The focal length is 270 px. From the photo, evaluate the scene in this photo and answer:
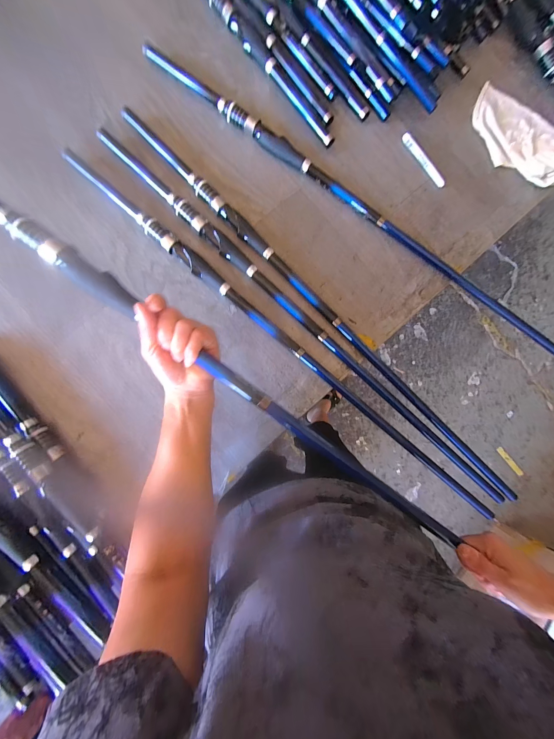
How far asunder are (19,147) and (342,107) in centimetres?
56.2

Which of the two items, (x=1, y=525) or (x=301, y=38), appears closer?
(x=1, y=525)

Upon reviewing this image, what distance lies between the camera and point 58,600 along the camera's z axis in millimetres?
403

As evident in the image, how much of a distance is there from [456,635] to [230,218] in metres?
0.548

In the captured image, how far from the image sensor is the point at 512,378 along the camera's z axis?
1.375 metres

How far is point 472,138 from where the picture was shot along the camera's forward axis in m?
0.530

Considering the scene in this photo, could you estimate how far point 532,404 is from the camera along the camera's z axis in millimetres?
1374

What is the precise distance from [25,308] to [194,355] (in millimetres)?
359

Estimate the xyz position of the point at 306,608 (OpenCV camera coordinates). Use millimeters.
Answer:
(20, 157, 177)

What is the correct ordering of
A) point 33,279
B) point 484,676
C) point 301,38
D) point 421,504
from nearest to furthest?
point 484,676 < point 33,279 < point 301,38 < point 421,504

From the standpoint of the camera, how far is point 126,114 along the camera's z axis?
442 millimetres

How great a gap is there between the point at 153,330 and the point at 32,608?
46.7cm

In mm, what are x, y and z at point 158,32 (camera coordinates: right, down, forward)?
(-210, -598, 474)

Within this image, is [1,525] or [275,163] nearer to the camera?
[1,525]

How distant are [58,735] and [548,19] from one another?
45.32 inches

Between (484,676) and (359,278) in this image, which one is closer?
(484,676)

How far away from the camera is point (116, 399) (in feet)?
1.458

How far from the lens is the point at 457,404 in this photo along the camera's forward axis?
4.374 ft

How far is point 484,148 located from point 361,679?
80.7 centimetres

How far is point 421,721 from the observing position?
13.8 centimetres

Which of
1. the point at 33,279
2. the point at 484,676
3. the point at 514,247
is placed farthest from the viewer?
the point at 514,247

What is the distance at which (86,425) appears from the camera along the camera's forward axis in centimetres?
43.9

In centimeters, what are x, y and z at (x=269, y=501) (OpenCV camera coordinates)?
(-1.1, 18.9, 38.7)
